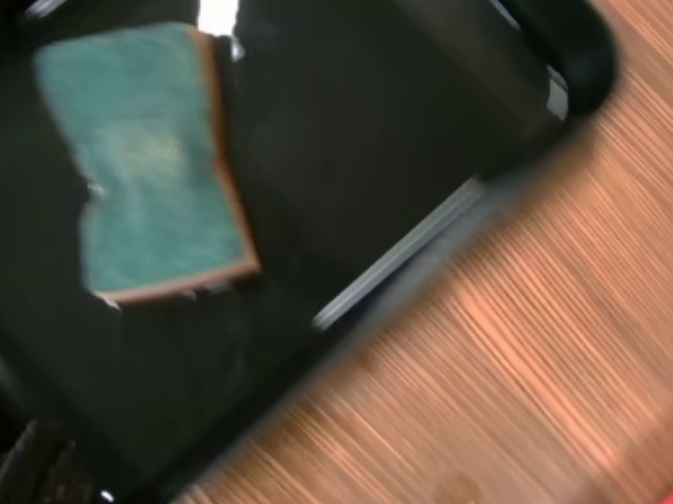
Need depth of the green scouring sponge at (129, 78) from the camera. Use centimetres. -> 22.0
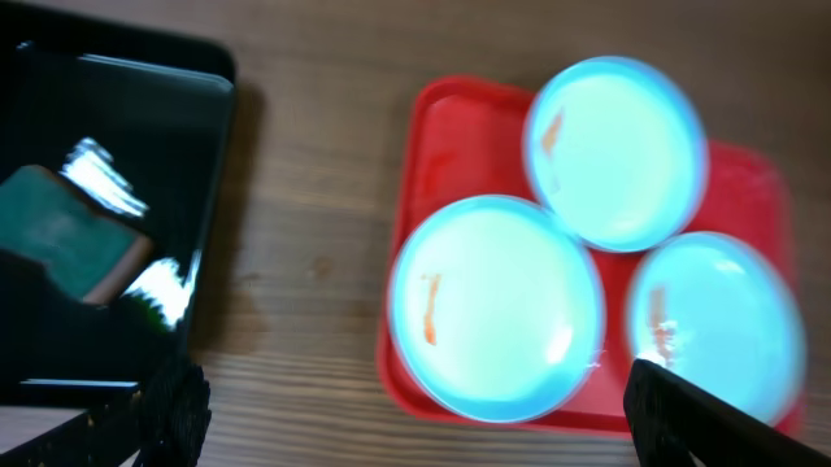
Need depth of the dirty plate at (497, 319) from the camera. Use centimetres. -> 36.3
